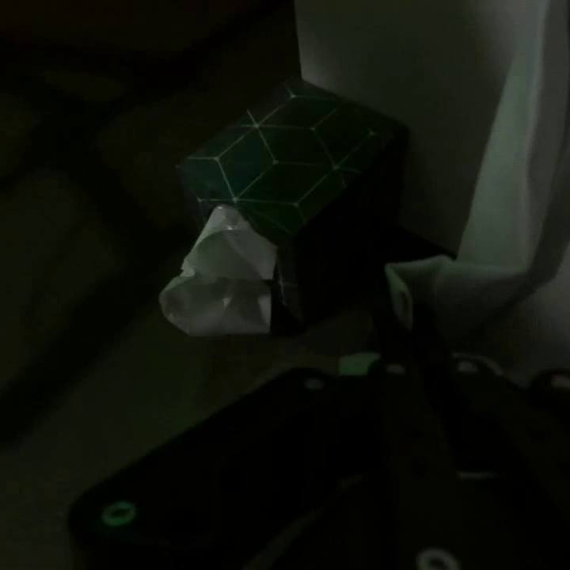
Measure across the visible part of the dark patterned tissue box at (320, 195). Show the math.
Actual size: about 16.4 cm
Edges: (239, 118), (378, 250)
Size in pixels = sqrt((378 - 239)^2 + (250 - 118)^2) = 192 px
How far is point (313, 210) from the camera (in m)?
0.391
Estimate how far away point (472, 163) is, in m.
0.413
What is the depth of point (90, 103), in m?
0.696
